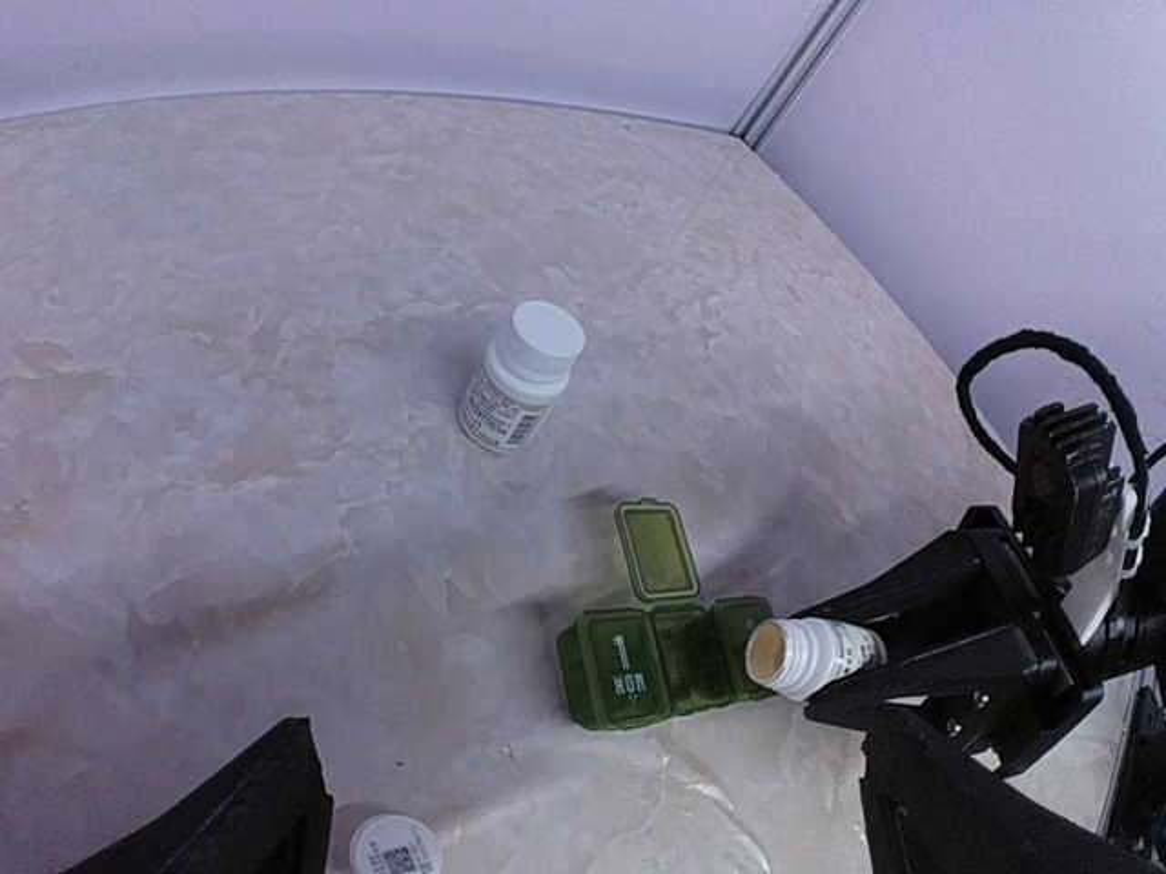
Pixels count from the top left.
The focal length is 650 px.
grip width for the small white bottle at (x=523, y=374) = 3.0 centimetres
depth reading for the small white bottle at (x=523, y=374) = 23.0 centimetres
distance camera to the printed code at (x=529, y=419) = 24.6 centimetres
